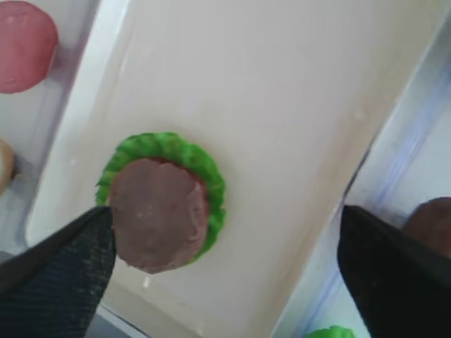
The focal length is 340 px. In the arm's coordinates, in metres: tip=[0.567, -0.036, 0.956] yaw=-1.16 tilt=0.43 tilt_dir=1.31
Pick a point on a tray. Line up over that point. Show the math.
Tray: pixel (282, 141)
Going straight down, the gripper lands at: (294, 167)
Error right in the image ≈ -0.011 m
Error up in the image ≈ 0.021 m
Image right, in the arm's axes = (cos(yaw), sin(yaw)) = (cos(-1.16), sin(-1.16)) = (0.399, -0.917)
Image up, in the arm's axes = (-sin(yaw), cos(yaw)) = (0.917, 0.399)
Move = error right * image right + error up * image up = -0.011 * (0.399, -0.917) + 0.021 * (0.917, 0.399) = (0.015, 0.018) m
New position = tip + move = (0.567, -0.036) + (0.015, 0.018) = (0.582, -0.018) m
Length of the move = sqrt(0.015^2 + 0.018^2) = 0.023 m
Lined up before moving (within 0.02 m)? 0.023 >= 0.02, so no
